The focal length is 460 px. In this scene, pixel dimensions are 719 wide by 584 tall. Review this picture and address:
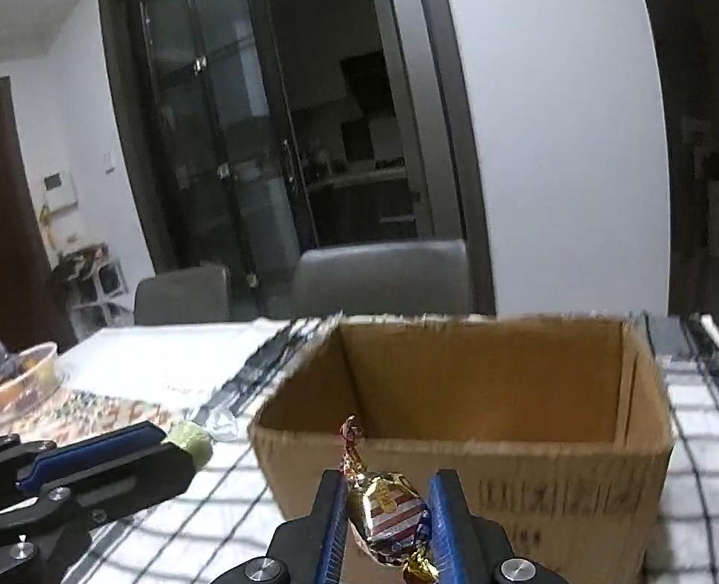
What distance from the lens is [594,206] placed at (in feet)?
4.070

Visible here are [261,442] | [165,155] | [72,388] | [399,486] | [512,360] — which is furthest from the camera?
[165,155]

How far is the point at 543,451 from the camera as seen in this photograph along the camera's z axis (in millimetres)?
183

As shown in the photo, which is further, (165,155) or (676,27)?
(676,27)

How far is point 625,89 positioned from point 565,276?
63.4 cm

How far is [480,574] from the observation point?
0.069m

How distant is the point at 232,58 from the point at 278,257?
0.882 meters

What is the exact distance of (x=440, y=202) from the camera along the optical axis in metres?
1.603

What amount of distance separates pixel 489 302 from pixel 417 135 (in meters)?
0.663

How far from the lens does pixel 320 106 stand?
3731 millimetres

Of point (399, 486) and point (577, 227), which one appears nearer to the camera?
point (399, 486)

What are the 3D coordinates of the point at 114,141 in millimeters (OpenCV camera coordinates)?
(-1182, -764, 1907)

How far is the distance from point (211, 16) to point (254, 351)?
1.605m

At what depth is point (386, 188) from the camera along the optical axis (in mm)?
3585

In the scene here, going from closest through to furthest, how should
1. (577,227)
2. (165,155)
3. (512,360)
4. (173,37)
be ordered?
1. (512,360)
2. (577,227)
3. (173,37)
4. (165,155)

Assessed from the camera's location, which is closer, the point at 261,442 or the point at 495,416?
the point at 261,442

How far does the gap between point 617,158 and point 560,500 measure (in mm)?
1277

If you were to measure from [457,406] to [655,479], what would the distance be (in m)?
0.202

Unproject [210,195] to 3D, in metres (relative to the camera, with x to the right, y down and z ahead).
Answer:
(-0.665, -0.448, 1.950)

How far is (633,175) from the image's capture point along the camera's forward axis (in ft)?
3.780

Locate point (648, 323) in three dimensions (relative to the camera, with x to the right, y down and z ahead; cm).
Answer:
(41.6, 3.2, 56.6)

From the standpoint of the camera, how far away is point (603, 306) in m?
1.330

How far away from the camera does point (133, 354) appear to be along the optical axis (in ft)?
3.003
